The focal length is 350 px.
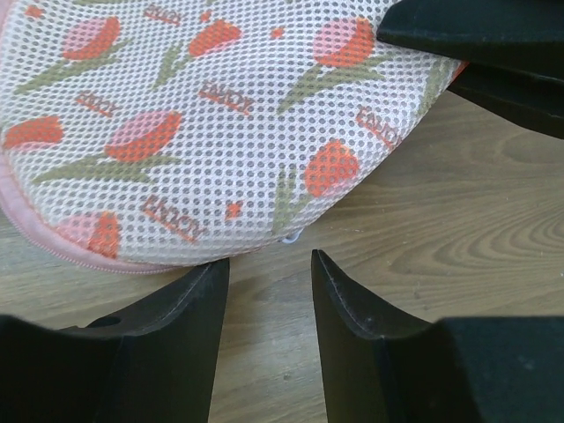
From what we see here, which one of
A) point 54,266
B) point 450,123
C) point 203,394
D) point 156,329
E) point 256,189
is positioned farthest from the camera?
point 450,123

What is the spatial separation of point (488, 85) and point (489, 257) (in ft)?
0.499

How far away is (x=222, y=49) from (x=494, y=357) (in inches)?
5.61

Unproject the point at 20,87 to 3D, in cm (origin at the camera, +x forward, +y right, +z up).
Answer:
(14.1, -10.9, 5.3)

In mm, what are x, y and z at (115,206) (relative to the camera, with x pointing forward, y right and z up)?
(118, -58, 3)

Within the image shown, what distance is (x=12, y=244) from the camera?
0.534 ft

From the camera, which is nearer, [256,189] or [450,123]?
[256,189]

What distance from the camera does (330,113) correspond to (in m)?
0.124

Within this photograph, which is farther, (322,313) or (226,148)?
(226,148)

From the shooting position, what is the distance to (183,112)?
0.429 feet

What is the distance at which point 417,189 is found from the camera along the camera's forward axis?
9.29 inches

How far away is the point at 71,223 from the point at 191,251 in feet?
0.136

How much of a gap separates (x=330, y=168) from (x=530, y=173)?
234mm

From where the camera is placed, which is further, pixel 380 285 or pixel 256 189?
pixel 380 285

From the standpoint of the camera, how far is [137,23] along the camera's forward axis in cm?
15.4

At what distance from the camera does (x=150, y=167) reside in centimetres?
12.2

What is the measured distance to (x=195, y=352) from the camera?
0.088 m

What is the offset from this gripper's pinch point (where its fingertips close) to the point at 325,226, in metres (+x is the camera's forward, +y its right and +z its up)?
(0.063, 0.032, 0.012)

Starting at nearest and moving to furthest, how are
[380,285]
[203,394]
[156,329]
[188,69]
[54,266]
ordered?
[156,329] < [203,394] < [188,69] < [54,266] < [380,285]

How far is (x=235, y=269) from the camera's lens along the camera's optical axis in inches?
7.58

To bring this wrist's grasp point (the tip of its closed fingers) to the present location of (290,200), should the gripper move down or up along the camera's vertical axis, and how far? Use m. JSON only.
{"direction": "up", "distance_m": 0.024}

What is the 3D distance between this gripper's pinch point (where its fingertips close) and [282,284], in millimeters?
54

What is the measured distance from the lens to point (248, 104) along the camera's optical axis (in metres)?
0.128

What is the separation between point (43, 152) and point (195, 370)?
103mm

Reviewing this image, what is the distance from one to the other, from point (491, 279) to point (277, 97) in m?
0.210

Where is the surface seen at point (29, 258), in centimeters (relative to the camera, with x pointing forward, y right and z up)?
(16.4, -12.2, -2.1)

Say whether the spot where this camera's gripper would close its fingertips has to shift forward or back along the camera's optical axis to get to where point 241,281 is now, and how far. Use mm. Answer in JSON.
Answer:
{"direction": "forward", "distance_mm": 43}
